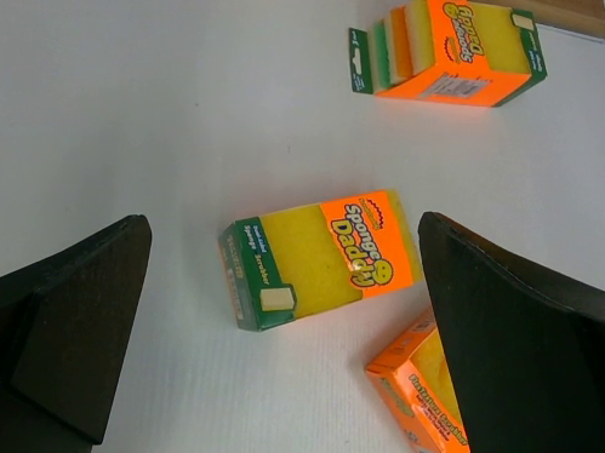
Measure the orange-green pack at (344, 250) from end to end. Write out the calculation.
Actual size ≈ 13.1 cm
Endpoints: (228, 280), (409, 235)
Size in pixels = √((409 − 228)² + (280 − 235)²) = 187 px
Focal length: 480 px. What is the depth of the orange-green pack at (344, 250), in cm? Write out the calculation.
Depth = focal length × actual size / size in pixels = 480 × 13.1 / 187 = 33.6 cm
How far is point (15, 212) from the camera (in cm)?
33.3
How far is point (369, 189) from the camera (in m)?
0.41
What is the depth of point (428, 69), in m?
0.40
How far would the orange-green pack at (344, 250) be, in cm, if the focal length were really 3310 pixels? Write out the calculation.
Depth = focal length × actual size / size in pixels = 3310 × 13.1 / 187 = 231.9 cm
